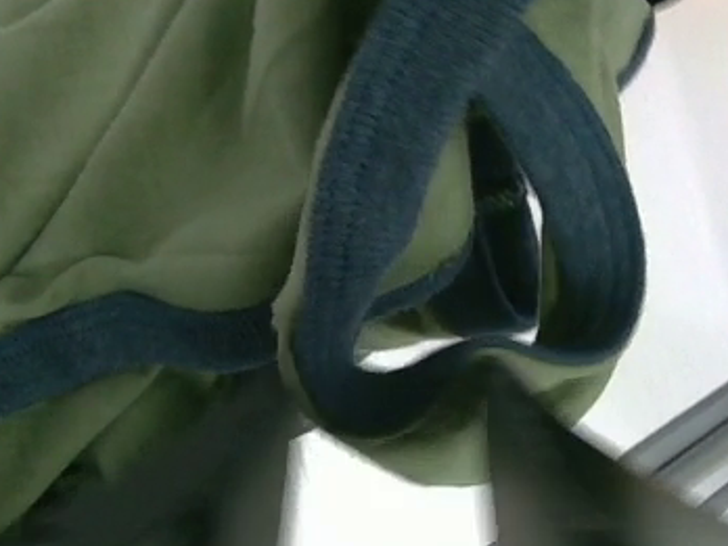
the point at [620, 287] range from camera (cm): 12.8
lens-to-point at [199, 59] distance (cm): 16.6
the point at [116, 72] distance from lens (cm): 18.0
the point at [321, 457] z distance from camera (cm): 26.3
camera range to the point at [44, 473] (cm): 16.6
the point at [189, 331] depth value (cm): 16.8
